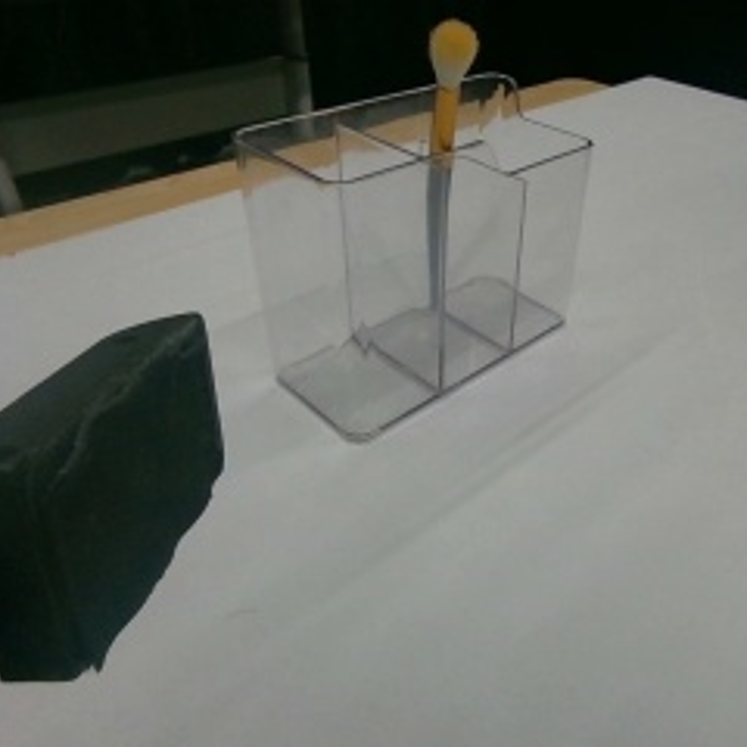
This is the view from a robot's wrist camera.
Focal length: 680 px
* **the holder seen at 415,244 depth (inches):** 8.8
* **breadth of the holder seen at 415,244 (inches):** 5.2
